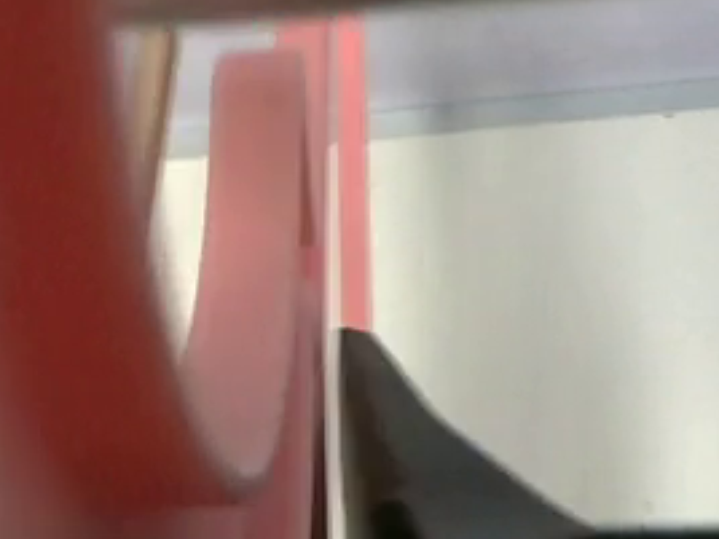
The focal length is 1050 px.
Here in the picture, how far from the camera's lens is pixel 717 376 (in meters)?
0.54

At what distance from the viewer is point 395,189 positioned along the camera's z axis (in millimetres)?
595

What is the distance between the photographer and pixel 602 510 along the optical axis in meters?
0.09

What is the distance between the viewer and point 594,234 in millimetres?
570

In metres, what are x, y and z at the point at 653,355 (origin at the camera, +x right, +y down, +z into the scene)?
(0.148, 0.043, 0.544)

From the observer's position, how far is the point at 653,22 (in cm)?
54.1

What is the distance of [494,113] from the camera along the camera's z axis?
60.3 centimetres

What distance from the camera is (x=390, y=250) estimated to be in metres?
0.58

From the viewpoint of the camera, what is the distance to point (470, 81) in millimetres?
588

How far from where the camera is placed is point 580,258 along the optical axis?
0.57m

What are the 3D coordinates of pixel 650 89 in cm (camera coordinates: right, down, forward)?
(16.3, -10.1, 59.3)

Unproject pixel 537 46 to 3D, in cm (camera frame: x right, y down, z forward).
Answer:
(9.4, -11.9, 56.0)
